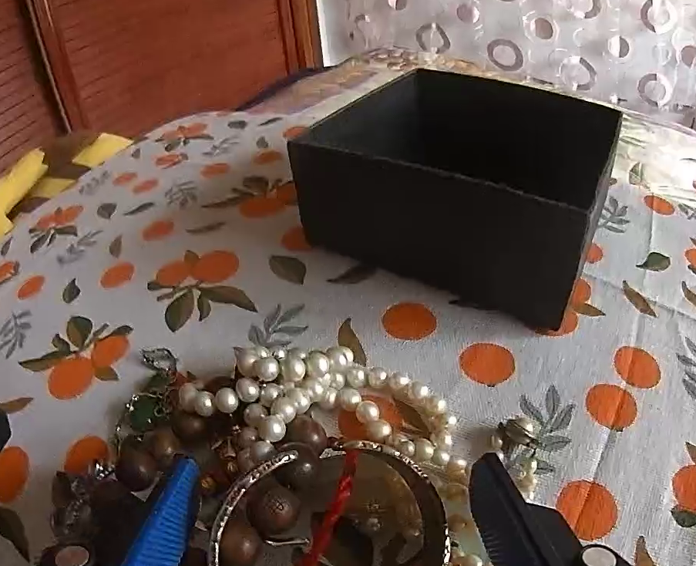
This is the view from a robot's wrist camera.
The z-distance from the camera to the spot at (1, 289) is 24.4 cm.
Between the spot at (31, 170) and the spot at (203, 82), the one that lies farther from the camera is the spot at (203, 82).
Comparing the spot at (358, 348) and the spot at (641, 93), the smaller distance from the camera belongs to the spot at (358, 348).
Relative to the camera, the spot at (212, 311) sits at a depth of 20.4 cm.
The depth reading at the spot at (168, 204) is 28.5 cm.
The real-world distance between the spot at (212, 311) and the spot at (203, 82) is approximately 99.1 cm.
